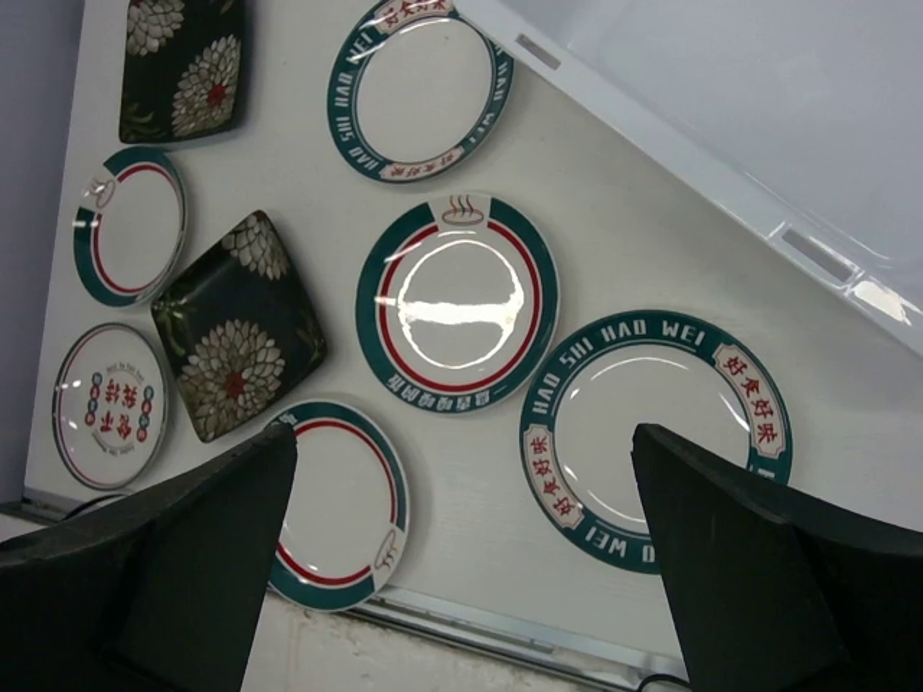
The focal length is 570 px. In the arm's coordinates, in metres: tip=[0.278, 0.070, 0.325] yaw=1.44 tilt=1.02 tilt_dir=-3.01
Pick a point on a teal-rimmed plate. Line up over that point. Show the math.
Teal-rimmed plate: pixel (348, 518)
Going straight down, the gripper lands at: (628, 425)
Gap right in the image ≈ -0.268 m
Gap up in the image ≈ -0.087 m
Image right, in the arm's axes = (cos(yaw), sin(yaw)) = (cos(1.44), sin(1.44)) = (0.130, 0.991)
Image up, in the arm's axes = (-sin(yaw), cos(yaw)) = (-0.991, 0.130)
Move = gap right × image right + gap up × image up = -0.268 × (0.130, 0.991) + (-0.087) × (-0.991, 0.130) = (0.051, -0.277) m
Target = tip + move = (0.278, 0.070) + (0.051, -0.277) = (0.329, -0.207) m
Length of the move = √(0.051² + (-0.277)²) = 0.282 m
Lined up before the move (within 0.02 m)? 0.282 ≥ 0.02, so no
